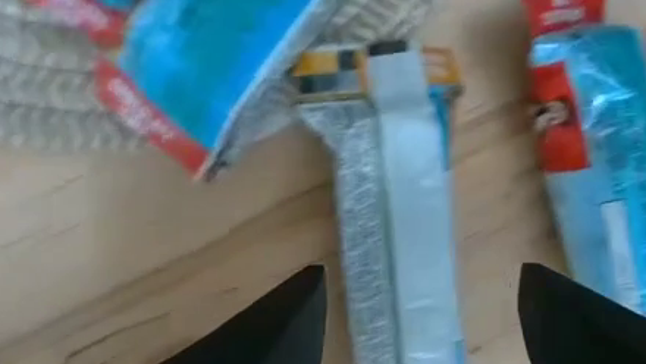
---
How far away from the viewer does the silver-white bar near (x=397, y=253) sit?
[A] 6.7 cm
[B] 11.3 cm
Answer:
B
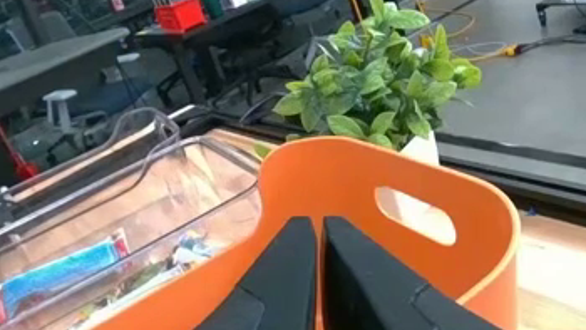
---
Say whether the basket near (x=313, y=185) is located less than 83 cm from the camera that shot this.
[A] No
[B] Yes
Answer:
B
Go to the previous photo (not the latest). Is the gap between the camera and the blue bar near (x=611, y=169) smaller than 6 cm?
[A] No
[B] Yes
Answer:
A
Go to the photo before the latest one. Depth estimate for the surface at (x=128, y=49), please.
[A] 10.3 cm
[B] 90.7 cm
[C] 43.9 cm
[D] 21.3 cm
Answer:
A
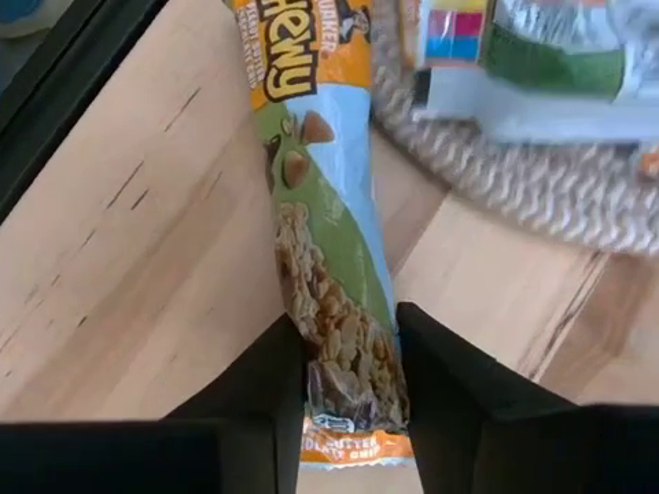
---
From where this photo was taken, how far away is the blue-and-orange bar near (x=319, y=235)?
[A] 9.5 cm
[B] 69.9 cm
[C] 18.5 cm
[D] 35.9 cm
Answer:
A
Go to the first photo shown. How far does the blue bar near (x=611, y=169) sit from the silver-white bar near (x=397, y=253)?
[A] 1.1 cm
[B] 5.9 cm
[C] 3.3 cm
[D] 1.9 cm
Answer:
B
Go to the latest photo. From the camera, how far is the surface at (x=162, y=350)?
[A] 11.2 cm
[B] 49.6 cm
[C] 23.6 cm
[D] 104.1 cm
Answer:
A
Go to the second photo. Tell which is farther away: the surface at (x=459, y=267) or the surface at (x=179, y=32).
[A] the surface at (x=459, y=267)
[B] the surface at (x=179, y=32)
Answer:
B
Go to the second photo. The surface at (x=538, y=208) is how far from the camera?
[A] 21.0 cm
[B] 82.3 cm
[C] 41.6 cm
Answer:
C
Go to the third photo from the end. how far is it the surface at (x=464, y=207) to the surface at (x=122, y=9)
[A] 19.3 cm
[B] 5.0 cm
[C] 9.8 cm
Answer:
C
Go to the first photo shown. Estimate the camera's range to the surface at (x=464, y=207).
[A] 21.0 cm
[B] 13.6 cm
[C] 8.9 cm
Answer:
B
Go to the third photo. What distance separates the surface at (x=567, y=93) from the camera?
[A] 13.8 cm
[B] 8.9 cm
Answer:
B
